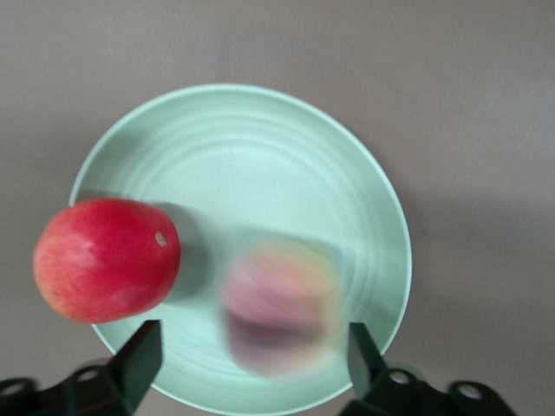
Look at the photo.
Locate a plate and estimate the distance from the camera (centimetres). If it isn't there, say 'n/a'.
<243, 155>, 21.8 centimeters

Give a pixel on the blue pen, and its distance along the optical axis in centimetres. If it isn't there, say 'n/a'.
n/a

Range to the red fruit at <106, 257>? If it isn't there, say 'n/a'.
Maybe 16.8 centimeters.

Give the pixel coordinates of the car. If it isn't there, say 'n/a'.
n/a

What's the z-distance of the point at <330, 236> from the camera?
22.2 centimeters, roughly.

